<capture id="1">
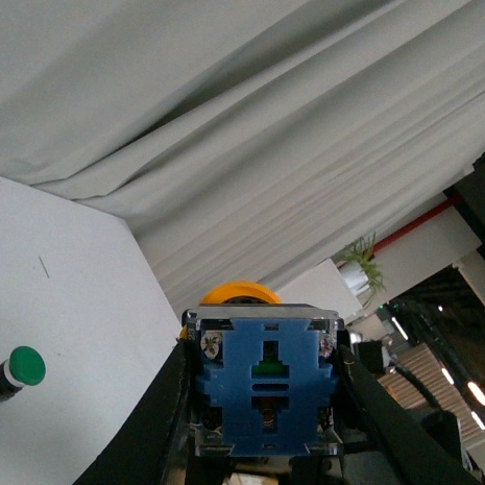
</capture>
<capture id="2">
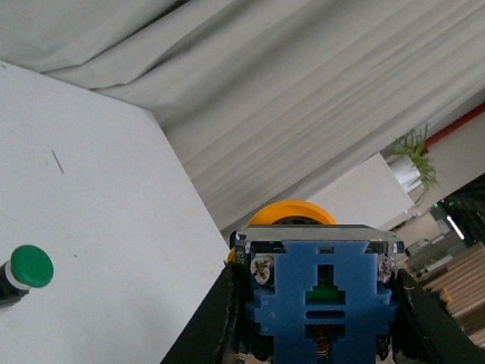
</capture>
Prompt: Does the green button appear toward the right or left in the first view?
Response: left

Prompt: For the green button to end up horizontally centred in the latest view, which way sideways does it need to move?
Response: right

